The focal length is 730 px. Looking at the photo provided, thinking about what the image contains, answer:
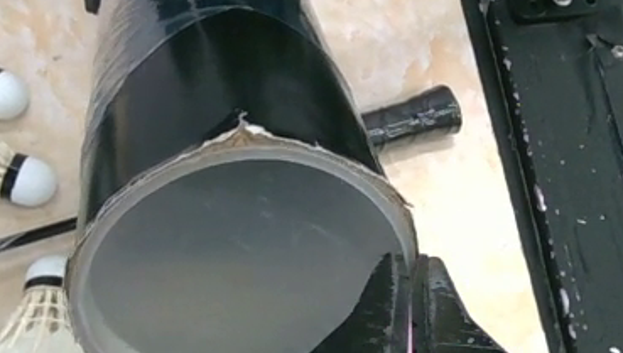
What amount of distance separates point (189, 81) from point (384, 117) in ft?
0.966

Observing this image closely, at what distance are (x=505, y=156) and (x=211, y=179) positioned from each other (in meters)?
0.340

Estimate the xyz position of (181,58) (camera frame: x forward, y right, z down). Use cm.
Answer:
(15.1, -2.5, -2.4)

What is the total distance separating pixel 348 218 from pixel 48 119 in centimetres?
34.8

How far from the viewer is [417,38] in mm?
476

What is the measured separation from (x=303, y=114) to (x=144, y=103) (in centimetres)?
3.1

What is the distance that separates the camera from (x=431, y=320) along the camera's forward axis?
106 millimetres

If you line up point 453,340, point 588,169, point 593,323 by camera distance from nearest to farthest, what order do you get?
1. point 453,340
2. point 593,323
3. point 588,169

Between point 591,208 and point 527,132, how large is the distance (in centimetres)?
6.2

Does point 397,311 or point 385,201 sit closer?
point 397,311

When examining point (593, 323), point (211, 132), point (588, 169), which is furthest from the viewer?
point (588, 169)

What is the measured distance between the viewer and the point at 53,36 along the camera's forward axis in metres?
0.475

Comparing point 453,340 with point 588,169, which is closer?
point 453,340

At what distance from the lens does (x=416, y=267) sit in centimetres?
13.7

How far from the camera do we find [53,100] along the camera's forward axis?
0.458 meters

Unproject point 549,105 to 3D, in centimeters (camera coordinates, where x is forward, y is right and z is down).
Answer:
(45.3, 15.3, -4.5)

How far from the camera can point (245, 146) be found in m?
0.126

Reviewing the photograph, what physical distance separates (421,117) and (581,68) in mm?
123

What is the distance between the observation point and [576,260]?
0.415 meters

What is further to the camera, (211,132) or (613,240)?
(613,240)

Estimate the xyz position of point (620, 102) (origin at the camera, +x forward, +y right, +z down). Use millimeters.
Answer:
(451, 200, -48)

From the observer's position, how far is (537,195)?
43.2 centimetres

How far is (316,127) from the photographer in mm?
134
